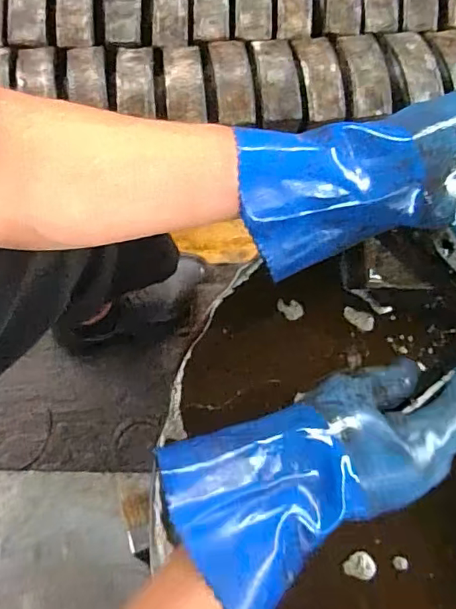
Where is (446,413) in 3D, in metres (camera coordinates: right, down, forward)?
(0.134, 0.064, 0.340)

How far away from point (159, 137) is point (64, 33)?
0.668 meters

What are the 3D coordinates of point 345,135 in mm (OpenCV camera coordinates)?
(77, -112, 331)

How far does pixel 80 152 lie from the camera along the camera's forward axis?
0.934 ft

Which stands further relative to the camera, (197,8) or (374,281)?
(197,8)

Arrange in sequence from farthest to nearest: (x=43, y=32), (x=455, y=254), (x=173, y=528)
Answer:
(x=43, y=32), (x=455, y=254), (x=173, y=528)

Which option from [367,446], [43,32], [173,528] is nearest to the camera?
[173,528]

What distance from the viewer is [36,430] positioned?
84.3 cm

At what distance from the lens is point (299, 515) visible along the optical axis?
0.309 meters

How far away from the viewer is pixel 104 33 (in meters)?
0.817

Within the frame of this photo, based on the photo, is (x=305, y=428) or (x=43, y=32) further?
(x=43, y=32)

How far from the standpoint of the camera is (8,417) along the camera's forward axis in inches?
33.16

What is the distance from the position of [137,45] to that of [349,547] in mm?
783

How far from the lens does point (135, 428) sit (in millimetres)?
853

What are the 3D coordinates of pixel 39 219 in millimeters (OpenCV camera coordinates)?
(-110, -50, 289)

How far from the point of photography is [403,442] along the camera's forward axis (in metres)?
0.325

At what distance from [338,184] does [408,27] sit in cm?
73.9

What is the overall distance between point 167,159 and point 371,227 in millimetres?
150

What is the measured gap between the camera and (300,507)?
1.018ft

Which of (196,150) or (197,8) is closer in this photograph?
(196,150)

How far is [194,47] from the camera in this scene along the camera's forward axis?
0.828 metres

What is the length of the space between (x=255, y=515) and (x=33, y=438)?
634 mm

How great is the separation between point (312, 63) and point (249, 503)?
75.1 cm
